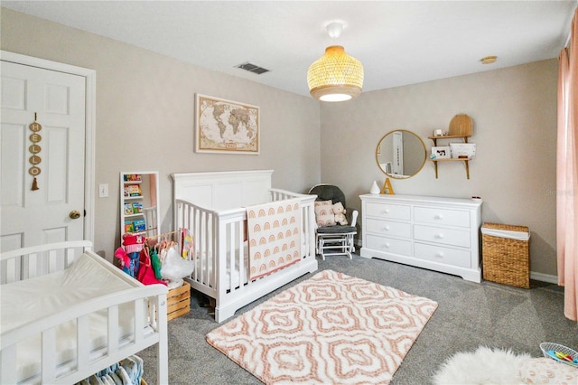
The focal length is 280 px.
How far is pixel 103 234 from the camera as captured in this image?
2447mm

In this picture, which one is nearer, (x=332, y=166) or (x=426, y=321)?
(x=426, y=321)

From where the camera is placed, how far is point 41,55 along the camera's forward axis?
6.86ft

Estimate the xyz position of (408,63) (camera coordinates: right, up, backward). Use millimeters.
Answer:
(1323, 1423, -3055)

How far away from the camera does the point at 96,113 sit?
7.75ft

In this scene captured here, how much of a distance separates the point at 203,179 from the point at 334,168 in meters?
2.35

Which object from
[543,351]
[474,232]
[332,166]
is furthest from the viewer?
[332,166]

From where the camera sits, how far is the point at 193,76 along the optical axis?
3.03 meters

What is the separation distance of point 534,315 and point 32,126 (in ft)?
14.1

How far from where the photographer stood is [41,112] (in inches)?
82.5

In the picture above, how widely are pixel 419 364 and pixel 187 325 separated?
1.74 metres

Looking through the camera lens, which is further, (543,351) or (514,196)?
(514,196)

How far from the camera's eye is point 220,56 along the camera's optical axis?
9.29 feet

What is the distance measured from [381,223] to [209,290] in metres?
2.41

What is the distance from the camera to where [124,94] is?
8.28ft

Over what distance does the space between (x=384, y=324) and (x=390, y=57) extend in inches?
101

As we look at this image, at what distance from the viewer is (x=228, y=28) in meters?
2.25

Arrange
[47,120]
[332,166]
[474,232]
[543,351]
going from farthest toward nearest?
[332,166], [474,232], [47,120], [543,351]

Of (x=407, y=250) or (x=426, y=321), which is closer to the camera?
(x=426, y=321)

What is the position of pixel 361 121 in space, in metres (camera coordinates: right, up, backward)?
(1.14, 1.11, -4.32)

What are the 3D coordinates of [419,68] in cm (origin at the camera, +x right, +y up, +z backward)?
(151, 144, -320)

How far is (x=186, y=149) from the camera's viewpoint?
302cm

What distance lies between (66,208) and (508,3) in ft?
12.0
